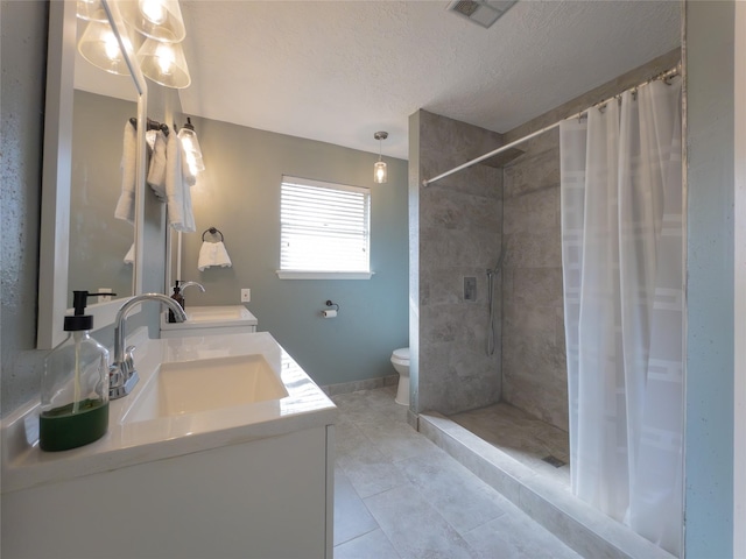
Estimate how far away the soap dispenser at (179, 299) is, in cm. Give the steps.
Endpoints: (179, 280), (172, 323)
True span ≈ 27.4 cm
Span in pixels = √((179 − 172)² + (323 − 280)²) = 44 px
Focal length ≈ 300 px
Distance = focal length × true span ÷ span in pixels = 300 × 27.4 ÷ 44 = 186.8 cm
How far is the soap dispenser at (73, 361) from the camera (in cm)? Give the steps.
Endpoints: (74, 290), (73, 448)
True span ≈ 27.1 cm
Span in pixels = √((74 − 73)² + (448 − 290)²) = 158 px
Distance = focal length × true span ÷ span in pixels = 300 × 27.1 ÷ 158 = 51.5 cm
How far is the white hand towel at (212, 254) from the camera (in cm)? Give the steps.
Endpoints: (197, 262), (231, 262)
True span ≈ 25.8 cm
Span in pixels = 231 − 197 = 34 px
Distance = focal length × true span ÷ span in pixels = 300 × 25.8 ÷ 34 = 227.6 cm
